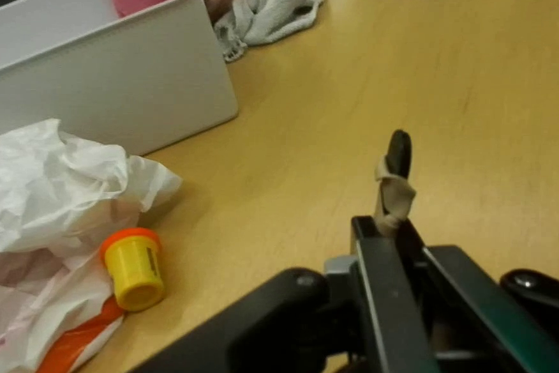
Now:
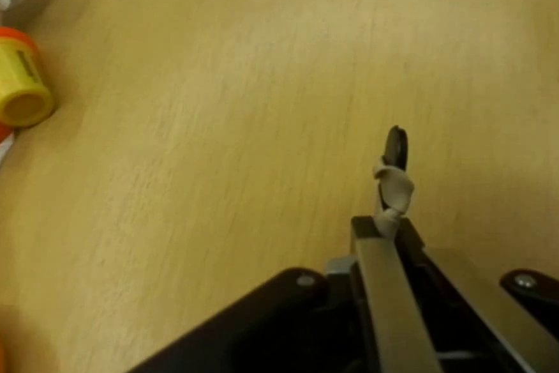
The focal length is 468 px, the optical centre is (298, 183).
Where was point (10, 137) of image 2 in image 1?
[120, 319]
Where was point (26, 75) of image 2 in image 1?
[150, 269]
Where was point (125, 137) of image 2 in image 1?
hidden
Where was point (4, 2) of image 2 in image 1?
[146, 206]
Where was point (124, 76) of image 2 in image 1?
[226, 278]
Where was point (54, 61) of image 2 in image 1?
[170, 255]
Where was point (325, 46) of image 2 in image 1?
hidden
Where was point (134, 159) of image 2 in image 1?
hidden
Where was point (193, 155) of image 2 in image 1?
hidden
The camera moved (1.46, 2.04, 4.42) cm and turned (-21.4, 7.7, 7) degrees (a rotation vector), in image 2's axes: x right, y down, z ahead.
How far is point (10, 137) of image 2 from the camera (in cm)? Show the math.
In image 1: (120, 319)
Lens distortion: small
With the camera's turn undone = (120, 319) rotated by (21.4, -7.7, -7) degrees = (61, 168)
Parallax in x = 61 − 10 = 51 px
Pixels from centre = 61 − 298 = -237 px
Depth = (focal length × move right − pixels from centre × move ahead) ÷ parallax = (468 × 1.46 − (-237) × 4.42) ÷ 51 = (683.28 − (-1047.54)) ÷ 51 = 1730.82 ÷ 51 = 33.9 cm
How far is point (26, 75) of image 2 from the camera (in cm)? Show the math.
In image 1: (150, 269)
Lens distortion: small
With the camera's turn undone = (150, 269) rotated by (21.4, -7.7, -7) degrees = (79, 115)
Parallax in x = 79 − 26 = 53 px
Pixels from centre = 79 − 298 = -219 px
Depth = (focal length × move right − pixels from centre × move ahead) ÷ parallax = (468 × 1.46 − (-219) × 4.42) ÷ 53 = (683.28 − (-967.98)) ÷ 53 = 1651.26 ÷ 53 = 31.2 cm
